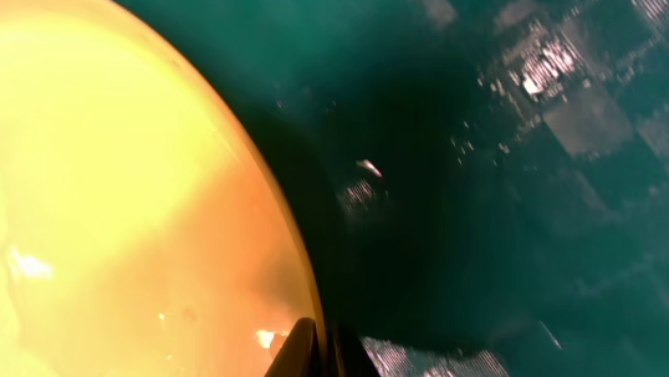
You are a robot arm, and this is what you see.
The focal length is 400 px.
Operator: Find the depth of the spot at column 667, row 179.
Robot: approximately 9 centimeters
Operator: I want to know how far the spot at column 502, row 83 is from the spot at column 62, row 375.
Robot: approximately 16 centimeters
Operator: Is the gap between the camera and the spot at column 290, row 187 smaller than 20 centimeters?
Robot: yes
